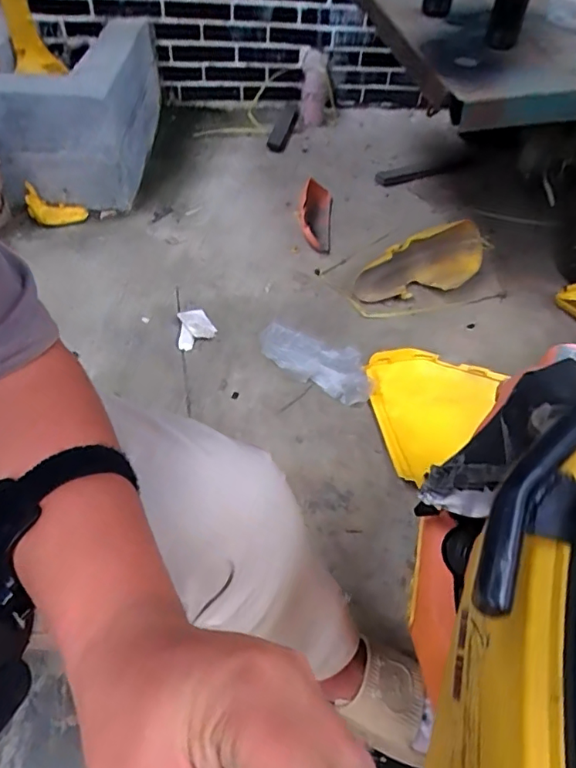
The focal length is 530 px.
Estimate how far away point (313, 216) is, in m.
1.479
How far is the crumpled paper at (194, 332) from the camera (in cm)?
121.8
